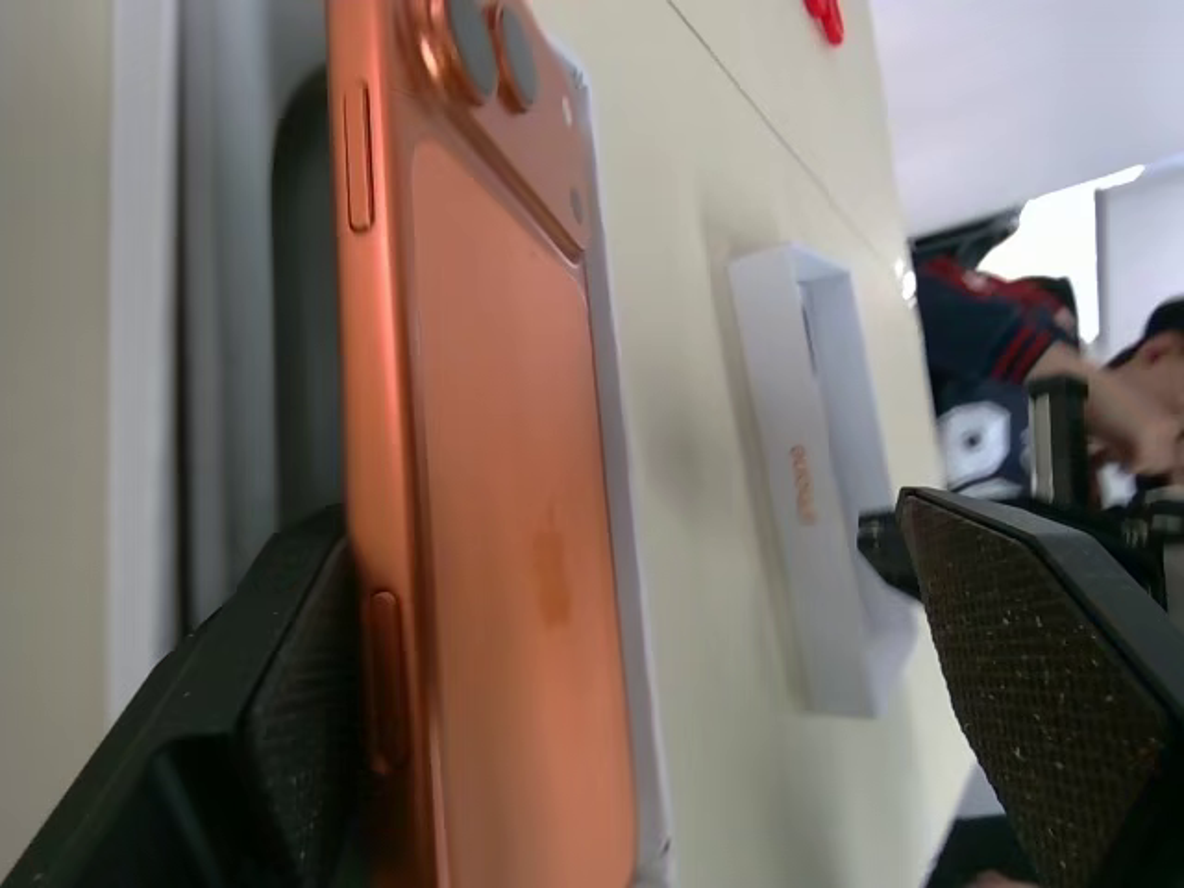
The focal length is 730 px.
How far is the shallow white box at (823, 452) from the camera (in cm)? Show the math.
Actual size ≈ 19.3 cm
Edges: (784, 244), (873, 715)
Size in the image = √((873 - 784)² + (715 - 244)²) = 479 px
Depth = focal length × actual size / size in the image = 730 × 19.3 / 479 = 29.4 cm
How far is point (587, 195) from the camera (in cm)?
15.5
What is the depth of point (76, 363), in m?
0.085
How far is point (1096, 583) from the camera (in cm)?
6.6
